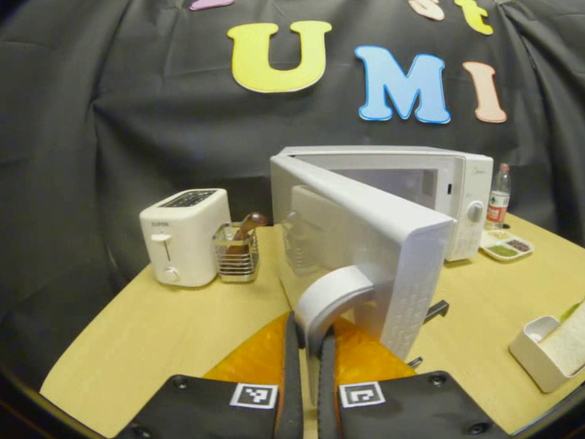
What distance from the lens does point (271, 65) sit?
0.669 metres

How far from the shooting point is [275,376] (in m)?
0.085

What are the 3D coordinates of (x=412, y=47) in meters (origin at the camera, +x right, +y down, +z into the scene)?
(0.442, -0.713, 0.653)

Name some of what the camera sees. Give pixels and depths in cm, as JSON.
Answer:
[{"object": "open microwave door", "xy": [369, 250], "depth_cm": 11.5}]

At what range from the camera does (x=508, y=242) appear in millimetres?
523

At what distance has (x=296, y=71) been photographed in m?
0.676

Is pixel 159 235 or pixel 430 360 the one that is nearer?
pixel 430 360

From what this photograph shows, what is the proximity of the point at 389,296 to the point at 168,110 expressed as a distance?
2.729 feet

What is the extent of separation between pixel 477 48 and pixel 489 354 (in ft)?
4.121

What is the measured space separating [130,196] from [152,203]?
92 mm

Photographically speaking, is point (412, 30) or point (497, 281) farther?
point (412, 30)

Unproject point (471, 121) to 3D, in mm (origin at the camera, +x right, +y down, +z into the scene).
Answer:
(692, -415, 732)

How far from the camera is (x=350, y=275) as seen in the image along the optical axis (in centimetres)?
12.4

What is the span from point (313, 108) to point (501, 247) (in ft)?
2.392

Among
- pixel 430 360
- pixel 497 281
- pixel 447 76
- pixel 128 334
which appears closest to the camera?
pixel 430 360

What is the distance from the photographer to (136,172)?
0.725m

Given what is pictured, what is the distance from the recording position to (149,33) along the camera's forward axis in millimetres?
573

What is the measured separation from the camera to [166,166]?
0.733 meters
